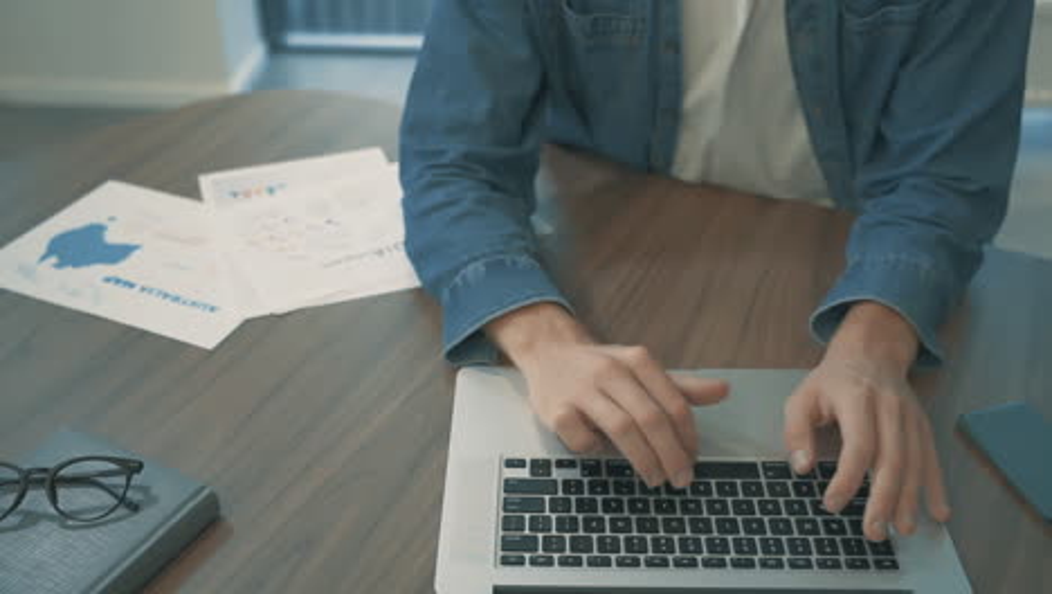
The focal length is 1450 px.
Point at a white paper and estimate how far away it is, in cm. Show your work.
Position in the image: (320, 241)
Edges: (225, 253), (403, 230)
Apparent size = sqrt((403 - 225)**2 + (253 - 230)**2) = 179 px
Real size ~ 16.5 cm
Depth = focal length * real size / apparent size = 1450 * 16.5 / 179 = 133.7 cm
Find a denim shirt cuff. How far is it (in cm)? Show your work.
Position in the image: (895, 295)
Edges: (826, 295), (947, 309)
Apparent size = sqrt((947 - 826)**2 + (309 - 295)**2) = 122 px
Real size ~ 9.9 cm
Depth = focal length * real size / apparent size = 1450 * 9.9 / 122 = 117.7 cm
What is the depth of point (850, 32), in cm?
129.7
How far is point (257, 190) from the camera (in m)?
1.421
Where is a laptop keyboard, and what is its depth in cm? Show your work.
Position in the image: (682, 520)
Edges: (502, 511), (889, 543)
Apparent size = sqrt((889 - 502)**2 + (543 - 511)**2) = 388 px
Real size ~ 27.4 cm
Depth = focal length * real size / apparent size = 1450 * 27.4 / 388 = 102.4 cm
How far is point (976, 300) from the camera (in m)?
1.238
